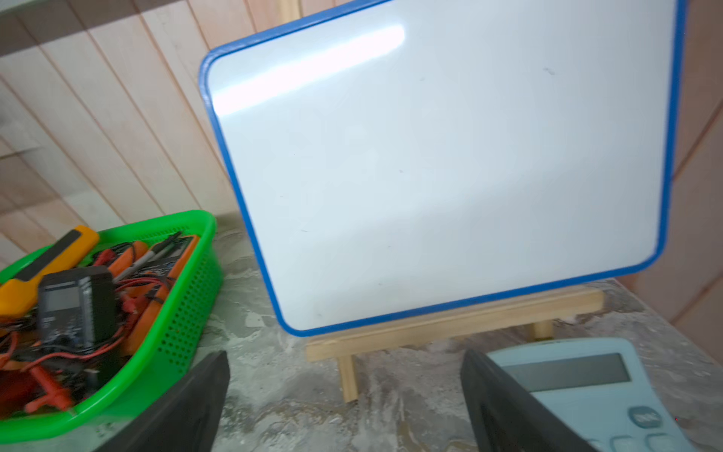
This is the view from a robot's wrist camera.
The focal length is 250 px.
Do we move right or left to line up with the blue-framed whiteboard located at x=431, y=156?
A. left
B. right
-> B.
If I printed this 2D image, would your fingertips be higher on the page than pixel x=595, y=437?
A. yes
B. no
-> A.
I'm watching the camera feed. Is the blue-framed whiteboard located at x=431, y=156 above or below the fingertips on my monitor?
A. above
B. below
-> A.
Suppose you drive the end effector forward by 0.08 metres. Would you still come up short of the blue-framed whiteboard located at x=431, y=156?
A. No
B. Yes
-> B.
